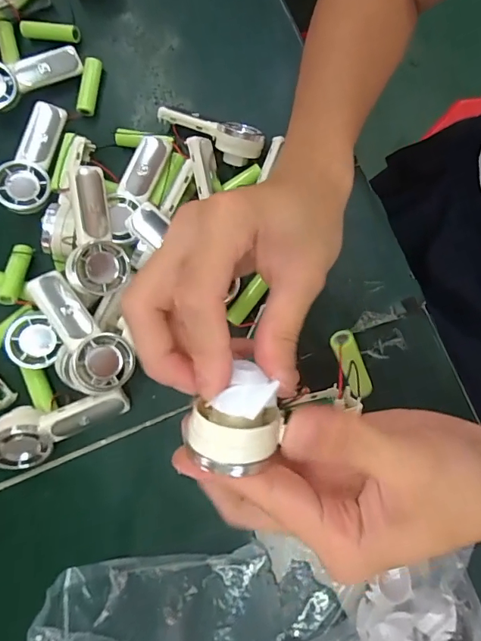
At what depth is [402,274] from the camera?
35.3 centimetres

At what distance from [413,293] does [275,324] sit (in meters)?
0.189

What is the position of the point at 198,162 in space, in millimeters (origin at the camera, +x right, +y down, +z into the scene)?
(-30, -122, 336)

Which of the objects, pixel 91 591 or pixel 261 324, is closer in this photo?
pixel 261 324

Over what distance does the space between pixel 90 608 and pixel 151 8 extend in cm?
50.6

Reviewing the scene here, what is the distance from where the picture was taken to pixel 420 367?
344 mm

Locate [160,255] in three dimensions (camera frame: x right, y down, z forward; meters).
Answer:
(-0.034, -0.031, 0.206)

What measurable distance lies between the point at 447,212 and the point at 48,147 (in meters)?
0.386

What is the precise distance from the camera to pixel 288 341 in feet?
0.684

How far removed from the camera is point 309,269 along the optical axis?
213 mm

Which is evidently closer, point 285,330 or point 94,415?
point 285,330

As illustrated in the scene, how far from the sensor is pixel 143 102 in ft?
1.286

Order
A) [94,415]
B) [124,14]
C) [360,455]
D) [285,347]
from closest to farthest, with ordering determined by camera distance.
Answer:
[360,455]
[285,347]
[94,415]
[124,14]

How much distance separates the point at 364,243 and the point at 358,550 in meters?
0.237

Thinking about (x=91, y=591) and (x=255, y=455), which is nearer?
(x=255, y=455)

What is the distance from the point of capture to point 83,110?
39.1cm

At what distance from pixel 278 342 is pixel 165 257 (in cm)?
6.3

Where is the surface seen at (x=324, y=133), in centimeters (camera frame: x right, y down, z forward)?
(5.3, -11.8, 26.4)

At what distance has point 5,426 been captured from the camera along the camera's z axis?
34.8cm

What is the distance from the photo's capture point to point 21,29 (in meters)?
0.398

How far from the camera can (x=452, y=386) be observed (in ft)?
1.105

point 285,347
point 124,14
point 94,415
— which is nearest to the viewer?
point 285,347

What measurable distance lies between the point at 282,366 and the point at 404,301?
18.7 cm
